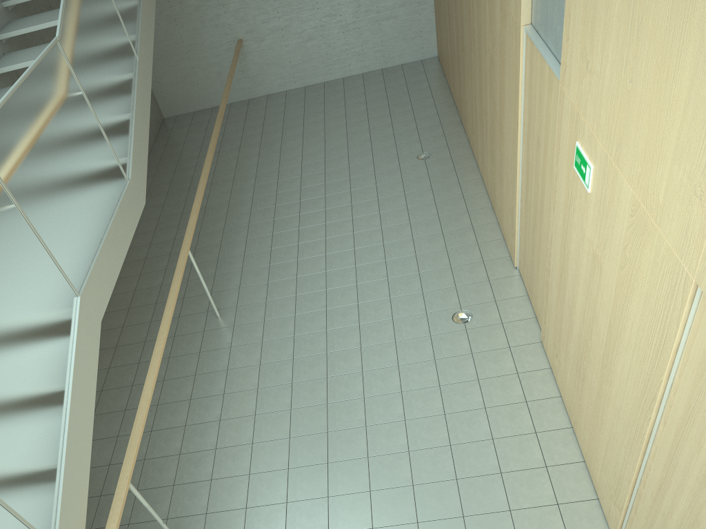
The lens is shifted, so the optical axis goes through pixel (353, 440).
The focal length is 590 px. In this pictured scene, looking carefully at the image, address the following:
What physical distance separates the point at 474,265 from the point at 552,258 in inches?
66.4

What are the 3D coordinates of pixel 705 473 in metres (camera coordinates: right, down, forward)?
(1.47, 0.14, 2.44)

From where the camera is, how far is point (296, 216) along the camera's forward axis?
23.4 ft

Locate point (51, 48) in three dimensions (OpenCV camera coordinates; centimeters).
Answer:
(-200, -260, 388)

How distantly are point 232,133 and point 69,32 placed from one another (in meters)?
5.27

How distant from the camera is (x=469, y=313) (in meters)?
5.43

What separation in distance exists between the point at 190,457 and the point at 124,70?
3.35 metres

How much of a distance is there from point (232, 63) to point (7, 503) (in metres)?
8.11

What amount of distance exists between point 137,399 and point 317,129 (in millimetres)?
5359

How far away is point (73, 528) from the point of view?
3.33 m

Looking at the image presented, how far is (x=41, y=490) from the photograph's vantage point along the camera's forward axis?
314 cm

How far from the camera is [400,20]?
907cm

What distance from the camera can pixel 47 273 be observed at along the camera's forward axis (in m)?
3.49

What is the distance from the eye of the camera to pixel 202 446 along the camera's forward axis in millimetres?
5009

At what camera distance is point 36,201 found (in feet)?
11.4

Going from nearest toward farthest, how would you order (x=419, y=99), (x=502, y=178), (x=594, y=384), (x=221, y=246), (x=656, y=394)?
1. (x=656, y=394)
2. (x=594, y=384)
3. (x=502, y=178)
4. (x=221, y=246)
5. (x=419, y=99)

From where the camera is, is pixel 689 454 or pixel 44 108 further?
pixel 44 108

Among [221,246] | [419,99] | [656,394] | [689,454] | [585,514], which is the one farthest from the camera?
[419,99]

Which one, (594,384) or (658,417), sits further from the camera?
(594,384)

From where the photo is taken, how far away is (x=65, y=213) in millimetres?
3771

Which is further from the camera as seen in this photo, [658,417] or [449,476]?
[449,476]

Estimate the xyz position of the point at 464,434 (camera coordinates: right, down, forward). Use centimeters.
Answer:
(87, -4, 456)

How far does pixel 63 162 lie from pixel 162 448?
2282 mm
